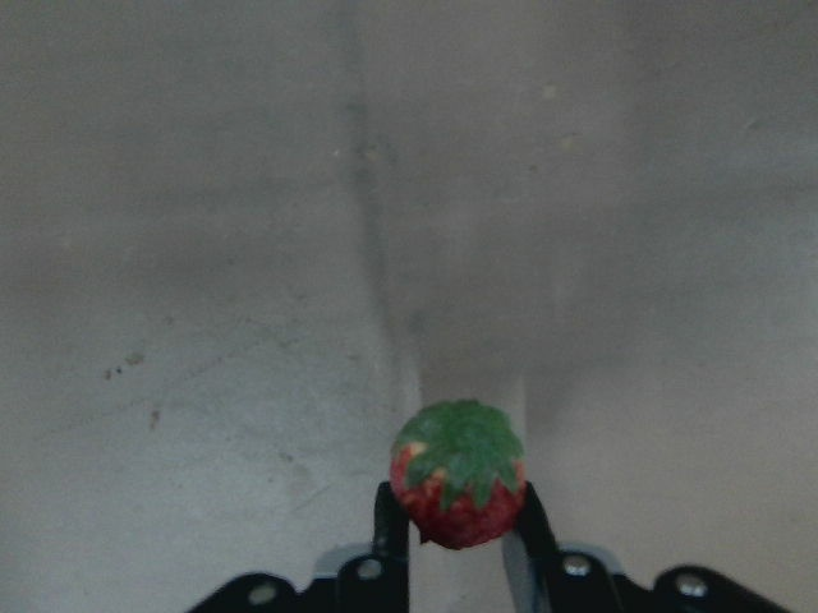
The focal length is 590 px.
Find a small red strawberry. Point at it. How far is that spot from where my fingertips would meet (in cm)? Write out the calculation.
Where the fingertips would meet: pixel (455, 521), depth ≈ 16.0 cm
Small red strawberry: pixel (455, 475), depth ≈ 13.0 cm
Forward = object depth - fingertip depth = 13.0 - 16.0 = -3.0 cm
Right of the fingertips ≈ -0.2 cm
Down from the fingertips ≈ -2.1 cm
Distance = √(forward² + right² + down²) = √((-3.0)² + (-0.2)² + (-2.1)²) = 3.7 cm
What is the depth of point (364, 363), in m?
0.168
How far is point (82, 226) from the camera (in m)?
0.159
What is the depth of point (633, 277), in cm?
16.5
